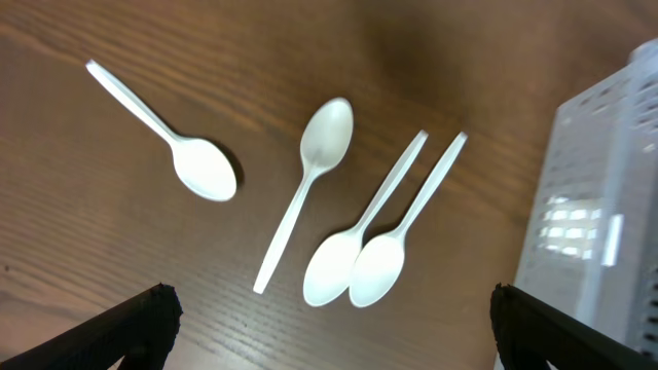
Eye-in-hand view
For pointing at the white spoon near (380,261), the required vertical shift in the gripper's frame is down.
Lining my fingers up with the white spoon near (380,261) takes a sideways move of 40mm right.
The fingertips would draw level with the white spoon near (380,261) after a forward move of 140mm.
